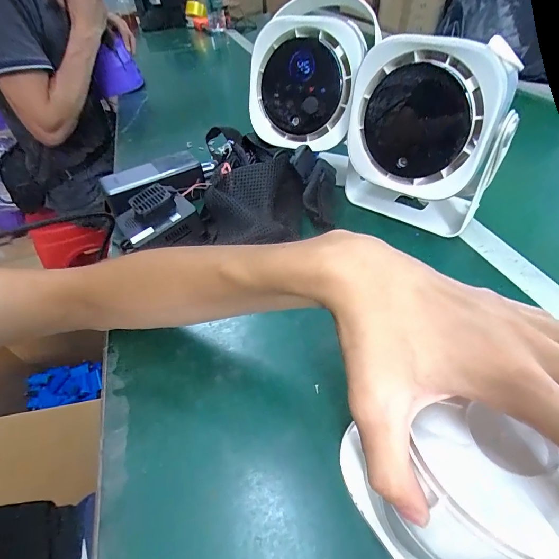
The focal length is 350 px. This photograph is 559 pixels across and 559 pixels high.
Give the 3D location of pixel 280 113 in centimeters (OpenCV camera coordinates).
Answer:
(0.1, -22.3, 46.6)

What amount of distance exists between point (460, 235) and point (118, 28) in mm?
709

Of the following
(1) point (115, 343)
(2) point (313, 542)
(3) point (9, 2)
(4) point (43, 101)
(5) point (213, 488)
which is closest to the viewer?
(2) point (313, 542)

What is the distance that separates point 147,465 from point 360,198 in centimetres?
38.7

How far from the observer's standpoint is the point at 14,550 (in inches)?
13.51

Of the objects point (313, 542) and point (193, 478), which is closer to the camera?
point (313, 542)

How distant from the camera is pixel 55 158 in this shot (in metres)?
0.794

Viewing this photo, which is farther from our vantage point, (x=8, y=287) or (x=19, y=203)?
(x=19, y=203)

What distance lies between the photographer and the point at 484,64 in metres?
0.293

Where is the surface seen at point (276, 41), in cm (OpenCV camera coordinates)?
(-0.4, -29.4, 42.9)

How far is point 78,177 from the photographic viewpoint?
33.02 inches

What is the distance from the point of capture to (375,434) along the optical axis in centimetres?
15.0

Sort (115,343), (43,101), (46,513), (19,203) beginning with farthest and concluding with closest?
(19,203) > (43,101) > (46,513) > (115,343)

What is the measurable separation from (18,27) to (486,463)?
81.4 cm

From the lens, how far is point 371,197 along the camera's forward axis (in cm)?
47.3

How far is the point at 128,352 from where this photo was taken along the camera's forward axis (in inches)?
12.57

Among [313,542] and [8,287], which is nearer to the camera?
[313,542]

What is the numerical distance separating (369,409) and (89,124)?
902mm

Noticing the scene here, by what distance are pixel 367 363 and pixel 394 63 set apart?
0.324 metres

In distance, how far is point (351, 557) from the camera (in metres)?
0.205

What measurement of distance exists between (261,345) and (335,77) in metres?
0.340

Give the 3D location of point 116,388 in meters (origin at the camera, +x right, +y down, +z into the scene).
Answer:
(-0.137, 0.091, 0.292)

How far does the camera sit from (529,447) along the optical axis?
0.589 feet
